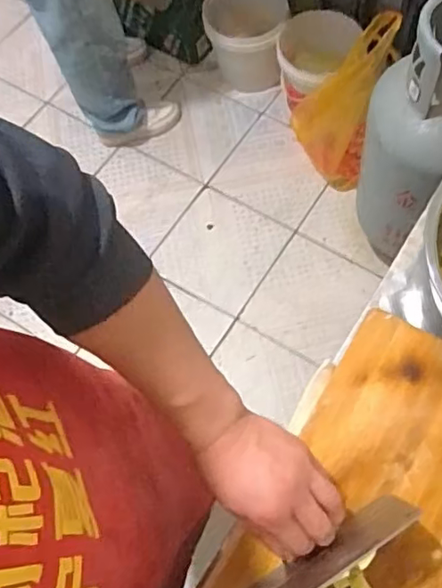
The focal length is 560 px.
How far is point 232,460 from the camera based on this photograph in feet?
1.491

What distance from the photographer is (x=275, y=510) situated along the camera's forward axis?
0.434m

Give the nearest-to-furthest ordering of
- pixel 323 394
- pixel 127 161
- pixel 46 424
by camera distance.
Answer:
pixel 46 424
pixel 323 394
pixel 127 161

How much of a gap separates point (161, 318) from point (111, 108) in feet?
4.258

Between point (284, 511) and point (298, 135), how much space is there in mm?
1377

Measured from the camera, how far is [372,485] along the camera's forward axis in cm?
51.8

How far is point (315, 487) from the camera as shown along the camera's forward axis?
1.473ft

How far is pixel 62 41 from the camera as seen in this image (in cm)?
139.4

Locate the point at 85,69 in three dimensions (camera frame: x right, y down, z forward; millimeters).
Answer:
(-324, -563, 1474)

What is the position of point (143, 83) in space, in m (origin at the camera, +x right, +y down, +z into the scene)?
(-0.221, -0.655, 1.795)

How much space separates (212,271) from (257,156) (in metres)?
0.397

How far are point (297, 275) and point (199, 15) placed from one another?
84.0cm

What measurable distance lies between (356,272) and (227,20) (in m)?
0.958

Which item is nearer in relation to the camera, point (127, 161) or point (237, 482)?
point (237, 482)

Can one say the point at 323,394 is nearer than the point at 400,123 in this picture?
Yes

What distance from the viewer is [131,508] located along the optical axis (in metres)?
0.455

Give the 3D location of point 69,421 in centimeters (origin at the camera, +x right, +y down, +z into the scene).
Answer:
(-10.9, 9.6, 44.4)

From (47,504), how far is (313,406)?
0.926ft

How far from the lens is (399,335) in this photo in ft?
1.857

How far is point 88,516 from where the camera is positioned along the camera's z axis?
1.257 ft

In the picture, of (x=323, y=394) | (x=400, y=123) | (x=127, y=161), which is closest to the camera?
(x=323, y=394)

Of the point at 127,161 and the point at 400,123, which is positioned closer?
the point at 400,123

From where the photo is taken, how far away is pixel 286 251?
5.026ft
